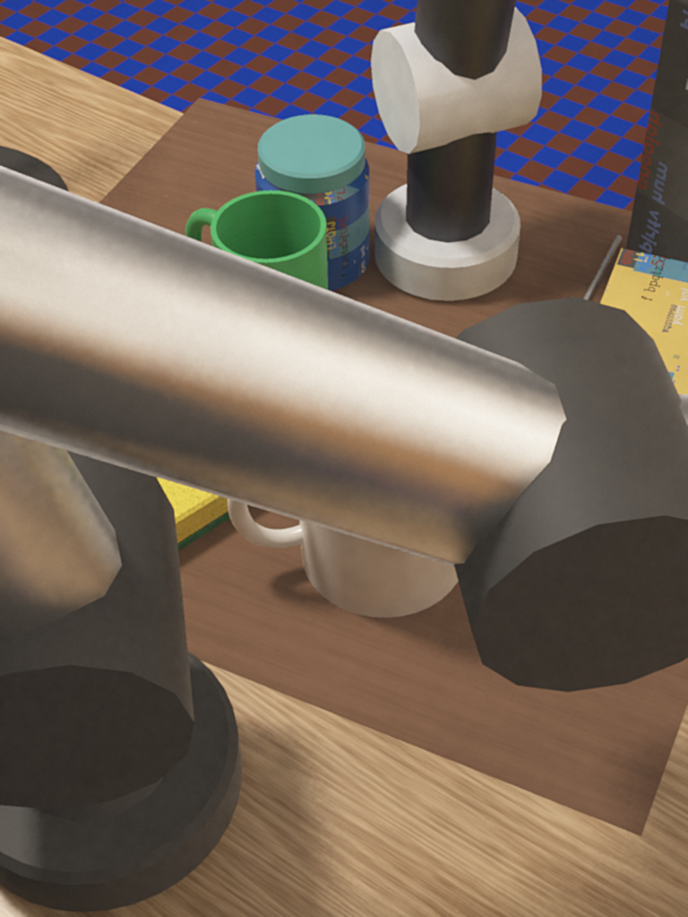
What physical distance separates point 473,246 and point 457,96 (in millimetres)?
114

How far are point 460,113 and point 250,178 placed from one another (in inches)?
9.11

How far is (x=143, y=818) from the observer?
2.000 ft

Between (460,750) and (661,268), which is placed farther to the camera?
(661,268)

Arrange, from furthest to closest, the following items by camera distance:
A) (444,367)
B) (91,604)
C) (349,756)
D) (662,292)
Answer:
(662,292) > (349,756) > (91,604) > (444,367)

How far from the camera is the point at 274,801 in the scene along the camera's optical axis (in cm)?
65.3

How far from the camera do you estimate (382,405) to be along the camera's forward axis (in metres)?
0.447

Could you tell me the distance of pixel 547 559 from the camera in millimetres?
460

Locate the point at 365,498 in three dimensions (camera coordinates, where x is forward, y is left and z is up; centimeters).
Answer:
(45.8, -0.7, -1.3)

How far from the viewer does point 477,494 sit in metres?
0.466

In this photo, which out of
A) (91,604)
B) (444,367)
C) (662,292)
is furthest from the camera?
(662,292)

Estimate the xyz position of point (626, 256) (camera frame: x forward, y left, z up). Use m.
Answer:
(0.821, -0.168, 0.120)

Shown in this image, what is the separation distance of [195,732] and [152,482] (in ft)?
0.420

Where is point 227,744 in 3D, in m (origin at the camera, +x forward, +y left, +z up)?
(0.634, 0.054, -0.131)

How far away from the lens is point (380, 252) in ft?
2.937

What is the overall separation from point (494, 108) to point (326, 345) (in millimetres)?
406

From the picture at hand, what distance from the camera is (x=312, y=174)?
828mm

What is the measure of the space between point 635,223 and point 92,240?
1.697ft

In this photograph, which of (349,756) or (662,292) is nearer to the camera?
(349,756)

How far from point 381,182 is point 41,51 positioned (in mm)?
1694

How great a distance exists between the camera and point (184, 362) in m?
0.420

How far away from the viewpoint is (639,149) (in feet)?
7.411

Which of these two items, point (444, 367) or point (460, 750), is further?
point (460, 750)
